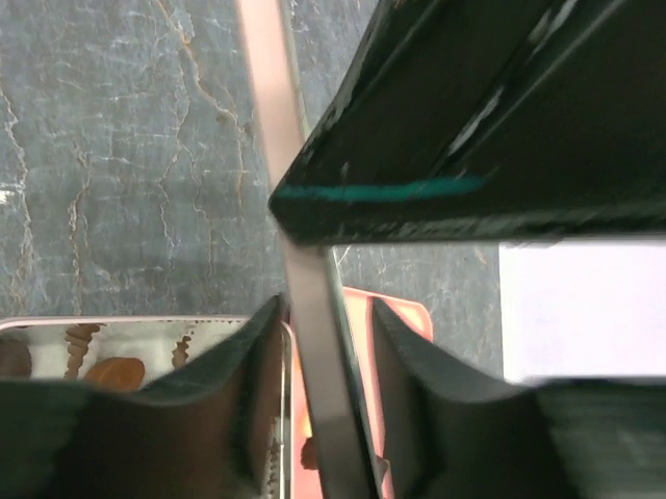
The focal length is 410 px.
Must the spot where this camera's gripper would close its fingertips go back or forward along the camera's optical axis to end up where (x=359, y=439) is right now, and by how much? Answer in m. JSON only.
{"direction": "back", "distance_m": 0.064}

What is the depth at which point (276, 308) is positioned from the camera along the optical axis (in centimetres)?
13.3

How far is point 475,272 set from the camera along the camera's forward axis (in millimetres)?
630

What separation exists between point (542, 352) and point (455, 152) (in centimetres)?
70.1

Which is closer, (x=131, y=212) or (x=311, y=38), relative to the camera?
(x=131, y=212)

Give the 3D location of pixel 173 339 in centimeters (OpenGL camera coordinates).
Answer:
(-10.1, -5.7, -25.9)

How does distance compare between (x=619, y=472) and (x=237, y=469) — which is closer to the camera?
(x=619, y=472)

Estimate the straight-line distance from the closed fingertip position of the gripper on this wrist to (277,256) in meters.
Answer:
0.22

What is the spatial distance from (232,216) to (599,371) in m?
0.59

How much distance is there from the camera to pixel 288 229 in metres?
0.08

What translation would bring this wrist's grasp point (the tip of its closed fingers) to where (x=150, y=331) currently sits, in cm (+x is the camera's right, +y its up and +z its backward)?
(-11.1, -3.0, -10.3)

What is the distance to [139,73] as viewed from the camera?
0.29 m

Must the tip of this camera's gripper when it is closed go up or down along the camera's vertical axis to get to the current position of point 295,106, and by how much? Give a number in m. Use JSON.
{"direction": "up", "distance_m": 0.053}

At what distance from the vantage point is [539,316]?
667mm

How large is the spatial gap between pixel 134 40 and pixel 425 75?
30.3cm

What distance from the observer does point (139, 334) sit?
0.820 ft

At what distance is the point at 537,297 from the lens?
67.3cm

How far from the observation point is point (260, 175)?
35.7 cm

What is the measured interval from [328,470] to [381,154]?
2.61 inches

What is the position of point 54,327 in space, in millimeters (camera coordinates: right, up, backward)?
(-150, -42, -218)

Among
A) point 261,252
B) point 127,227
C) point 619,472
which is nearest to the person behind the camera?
point 619,472

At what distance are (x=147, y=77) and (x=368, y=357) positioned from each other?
322 mm

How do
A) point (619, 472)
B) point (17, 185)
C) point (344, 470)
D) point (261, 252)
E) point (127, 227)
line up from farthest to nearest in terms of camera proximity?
point (261, 252), point (127, 227), point (17, 185), point (344, 470), point (619, 472)

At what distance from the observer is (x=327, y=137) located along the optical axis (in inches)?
2.94

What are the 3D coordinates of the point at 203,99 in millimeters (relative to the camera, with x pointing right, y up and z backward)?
(-102, 121, -325)

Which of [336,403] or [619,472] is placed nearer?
[619,472]

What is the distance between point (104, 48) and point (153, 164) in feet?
0.27
